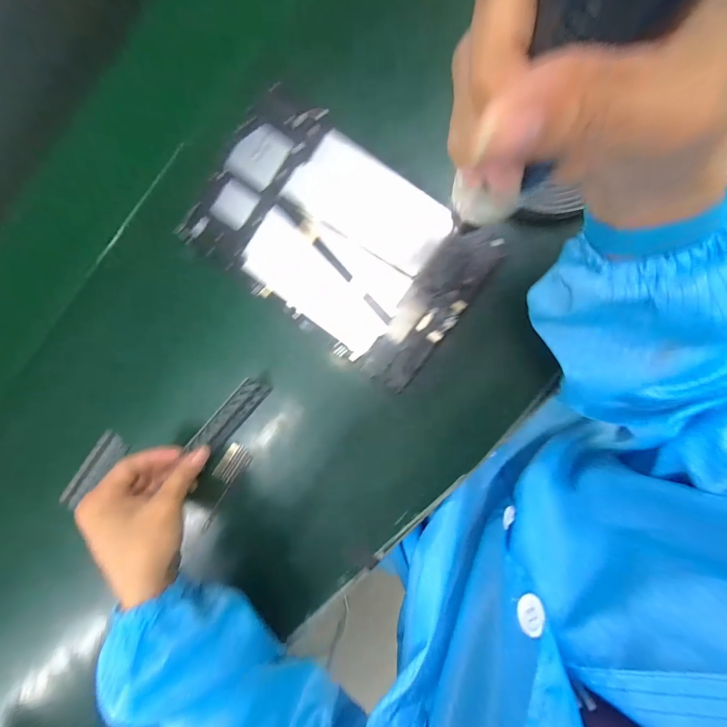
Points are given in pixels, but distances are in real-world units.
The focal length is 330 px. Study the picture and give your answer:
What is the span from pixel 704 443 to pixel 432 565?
20.1cm

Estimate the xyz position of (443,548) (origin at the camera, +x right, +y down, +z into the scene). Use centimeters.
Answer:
(6.7, 15.4, 27.7)

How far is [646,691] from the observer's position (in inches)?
5.58

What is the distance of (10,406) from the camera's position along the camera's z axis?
15.71 inches

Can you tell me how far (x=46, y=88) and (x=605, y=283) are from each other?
1.710 feet

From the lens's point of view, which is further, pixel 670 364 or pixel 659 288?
pixel 670 364

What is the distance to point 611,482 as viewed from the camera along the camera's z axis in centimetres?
25.9

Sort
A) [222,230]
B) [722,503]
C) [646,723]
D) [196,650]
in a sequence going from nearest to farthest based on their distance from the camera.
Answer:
[646,723] → [722,503] → [196,650] → [222,230]

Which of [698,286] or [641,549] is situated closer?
[698,286]

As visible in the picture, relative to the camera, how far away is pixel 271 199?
0.280 meters

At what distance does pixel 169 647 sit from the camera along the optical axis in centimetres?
22.1

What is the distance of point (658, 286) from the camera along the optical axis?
0.537ft

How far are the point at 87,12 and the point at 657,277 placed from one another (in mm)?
575

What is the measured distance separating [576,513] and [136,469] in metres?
0.347

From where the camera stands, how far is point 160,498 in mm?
262

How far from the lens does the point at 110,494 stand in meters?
0.253

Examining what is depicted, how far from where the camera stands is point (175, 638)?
225mm

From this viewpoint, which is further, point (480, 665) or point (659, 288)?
point (480, 665)

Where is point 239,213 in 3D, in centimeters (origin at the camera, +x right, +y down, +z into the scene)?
(-10.6, -12.7, 28.2)

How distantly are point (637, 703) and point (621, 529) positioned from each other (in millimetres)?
110

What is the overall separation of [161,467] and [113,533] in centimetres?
6.0

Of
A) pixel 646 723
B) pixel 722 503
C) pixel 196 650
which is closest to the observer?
pixel 646 723

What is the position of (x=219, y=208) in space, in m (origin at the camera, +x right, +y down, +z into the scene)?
(-0.124, -0.133, 0.285)
